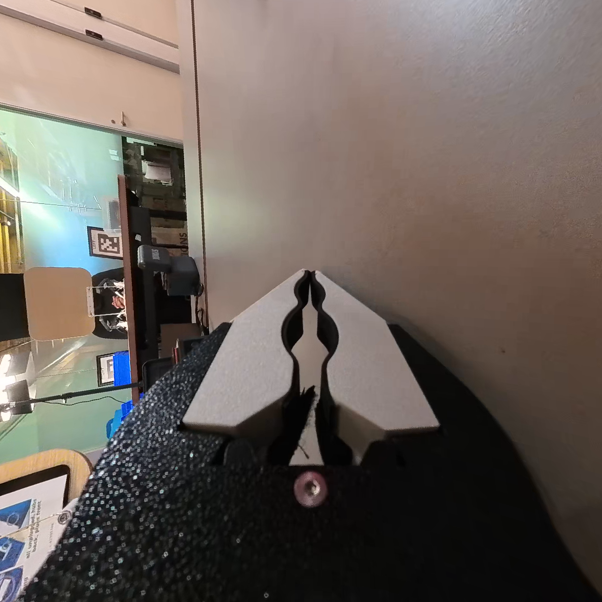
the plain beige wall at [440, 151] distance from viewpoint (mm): 87
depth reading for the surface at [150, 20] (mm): 3410
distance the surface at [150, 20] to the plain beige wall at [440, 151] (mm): 5145
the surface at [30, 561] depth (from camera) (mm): 282
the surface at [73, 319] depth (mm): 1360
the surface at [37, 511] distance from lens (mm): 302
